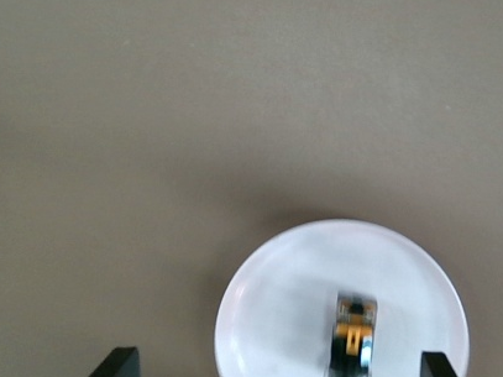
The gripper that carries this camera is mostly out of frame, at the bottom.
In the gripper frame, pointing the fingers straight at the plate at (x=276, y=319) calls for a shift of 17 mm to the left and 60 mm down.
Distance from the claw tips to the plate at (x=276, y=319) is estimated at 198 mm.
